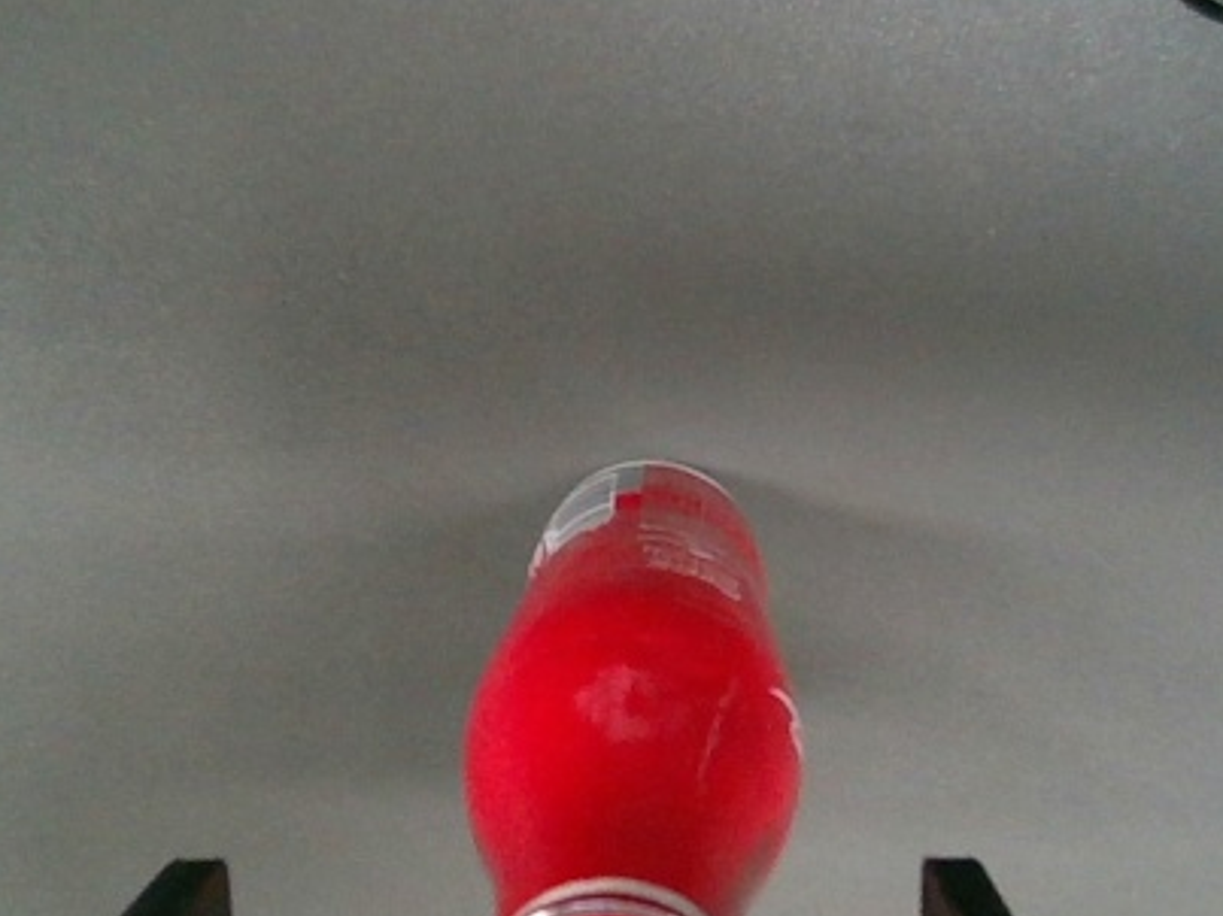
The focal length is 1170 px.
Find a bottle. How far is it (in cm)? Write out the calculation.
Pixel: (632, 729)
Opposite edges: (473, 832), (785, 837)
Size in the image = sqrt((785 - 473)**2 + (837 - 832)**2) = 312 px
Real size ~ 4.1 cm
Distance from the camera = focal length * real size / size in the image = 1170 * 4.1 / 312 = 15.4 cm
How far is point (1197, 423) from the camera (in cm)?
27.0
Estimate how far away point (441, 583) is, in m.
0.28
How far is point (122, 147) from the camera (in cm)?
26.2
